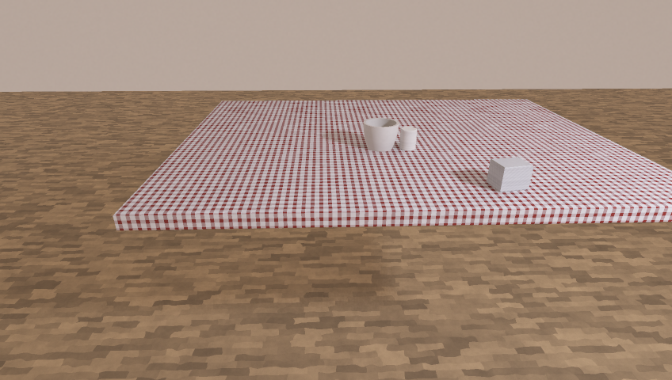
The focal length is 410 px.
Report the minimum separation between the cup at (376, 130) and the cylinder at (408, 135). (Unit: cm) 0.5 cm.
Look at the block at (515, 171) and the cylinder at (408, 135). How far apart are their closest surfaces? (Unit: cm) 19.8 cm.
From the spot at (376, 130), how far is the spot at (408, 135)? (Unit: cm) 7.2 cm.
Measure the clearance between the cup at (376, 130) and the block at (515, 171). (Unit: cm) 21.9 cm.
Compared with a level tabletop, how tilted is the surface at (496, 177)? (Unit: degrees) 90°.
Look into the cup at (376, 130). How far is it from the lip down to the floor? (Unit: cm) 5.5 cm.
